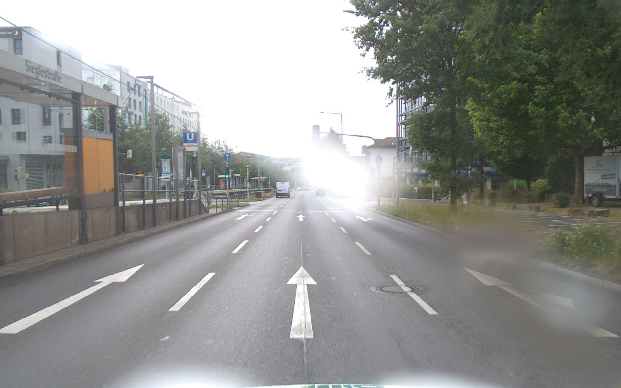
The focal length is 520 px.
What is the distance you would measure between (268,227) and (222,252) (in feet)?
25.6

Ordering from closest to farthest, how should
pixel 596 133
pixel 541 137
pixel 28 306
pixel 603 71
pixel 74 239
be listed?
pixel 28 306 → pixel 603 71 → pixel 74 239 → pixel 596 133 → pixel 541 137

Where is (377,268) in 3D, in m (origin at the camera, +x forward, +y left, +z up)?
(10.06, -1.20, -1.43)

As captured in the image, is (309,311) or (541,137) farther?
(541,137)

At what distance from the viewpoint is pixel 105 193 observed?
1390cm

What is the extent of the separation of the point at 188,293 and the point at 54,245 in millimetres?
5056

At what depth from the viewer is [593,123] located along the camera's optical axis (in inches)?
897

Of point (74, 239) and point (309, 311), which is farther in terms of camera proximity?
point (74, 239)

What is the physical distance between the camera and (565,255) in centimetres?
1064

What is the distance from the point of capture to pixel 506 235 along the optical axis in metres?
15.8

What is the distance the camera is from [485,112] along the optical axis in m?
29.6

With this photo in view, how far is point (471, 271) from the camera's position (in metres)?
9.82

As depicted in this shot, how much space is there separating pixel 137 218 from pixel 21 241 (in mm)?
6846

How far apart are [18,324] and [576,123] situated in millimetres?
23241

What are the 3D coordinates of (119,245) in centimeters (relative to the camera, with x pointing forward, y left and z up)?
(1308, 490, -130)

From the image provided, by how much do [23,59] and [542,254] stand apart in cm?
1091

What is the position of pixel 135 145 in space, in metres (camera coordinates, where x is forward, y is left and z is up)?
(77.52, 26.81, 6.38)

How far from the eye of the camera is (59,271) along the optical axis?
918 centimetres

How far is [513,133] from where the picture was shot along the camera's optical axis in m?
27.7

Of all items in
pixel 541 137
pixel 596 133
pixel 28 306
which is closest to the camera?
pixel 28 306

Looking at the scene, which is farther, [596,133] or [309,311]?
[596,133]

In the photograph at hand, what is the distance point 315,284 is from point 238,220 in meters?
15.8

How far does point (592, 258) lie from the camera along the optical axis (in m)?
9.80
